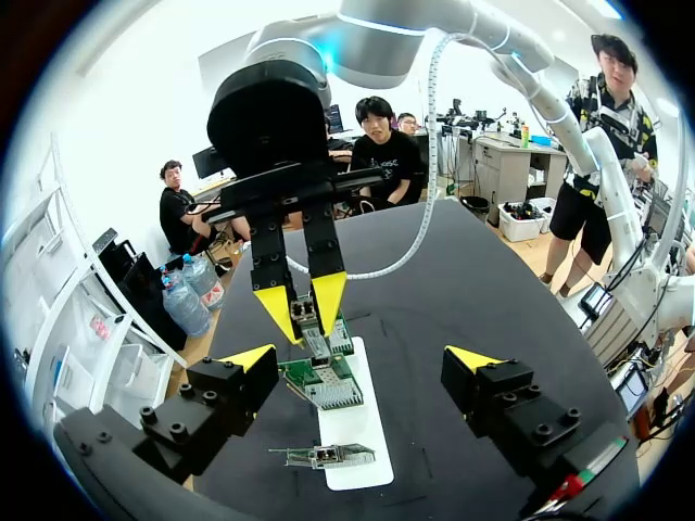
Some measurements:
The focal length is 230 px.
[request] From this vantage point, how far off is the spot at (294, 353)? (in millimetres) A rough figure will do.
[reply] 348
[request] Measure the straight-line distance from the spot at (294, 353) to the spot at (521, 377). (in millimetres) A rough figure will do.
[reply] 347
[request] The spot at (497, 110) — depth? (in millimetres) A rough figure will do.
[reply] 1935
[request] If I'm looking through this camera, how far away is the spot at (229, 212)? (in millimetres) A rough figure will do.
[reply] 149
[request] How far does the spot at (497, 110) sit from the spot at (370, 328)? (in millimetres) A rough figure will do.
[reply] 3069
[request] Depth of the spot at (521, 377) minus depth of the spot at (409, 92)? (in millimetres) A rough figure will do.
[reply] -2051
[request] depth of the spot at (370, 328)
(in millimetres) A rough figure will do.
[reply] 365
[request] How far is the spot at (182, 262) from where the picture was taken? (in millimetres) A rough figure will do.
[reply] 1426
